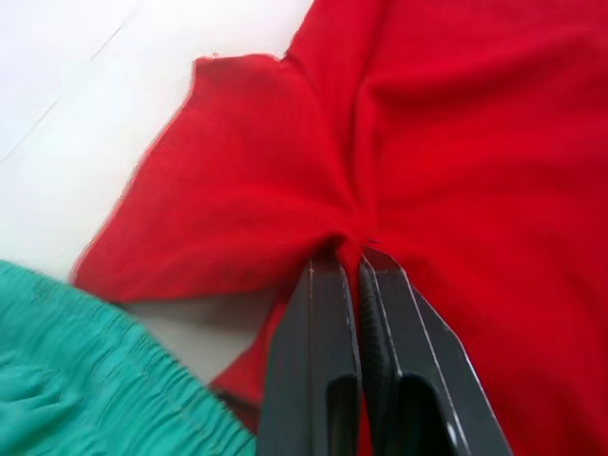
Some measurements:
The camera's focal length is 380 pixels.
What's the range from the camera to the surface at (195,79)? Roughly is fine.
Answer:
16 centimeters
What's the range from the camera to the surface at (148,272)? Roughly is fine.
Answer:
10 centimeters
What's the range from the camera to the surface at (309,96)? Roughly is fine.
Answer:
13 centimeters
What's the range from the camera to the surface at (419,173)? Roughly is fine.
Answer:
12 centimeters
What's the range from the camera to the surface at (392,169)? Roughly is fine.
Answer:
13 centimeters
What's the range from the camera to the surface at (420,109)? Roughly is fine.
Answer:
14 centimeters
